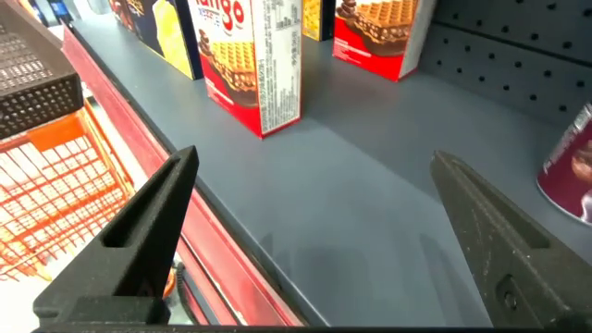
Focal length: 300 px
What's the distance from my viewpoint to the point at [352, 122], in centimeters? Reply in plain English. Looking through the camera, the point at [352, 122] is about 29.0 centimetres away.
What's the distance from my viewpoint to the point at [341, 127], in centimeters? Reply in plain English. Looking through the camera, the point at [341, 127] is about 28.4 centimetres away.
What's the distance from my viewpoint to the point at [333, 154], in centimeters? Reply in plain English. Looking through the camera, the point at [333, 154] is about 25.9 centimetres away.
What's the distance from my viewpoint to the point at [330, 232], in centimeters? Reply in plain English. Looking through the camera, the point at [330, 232] is about 20.7 centimetres away.
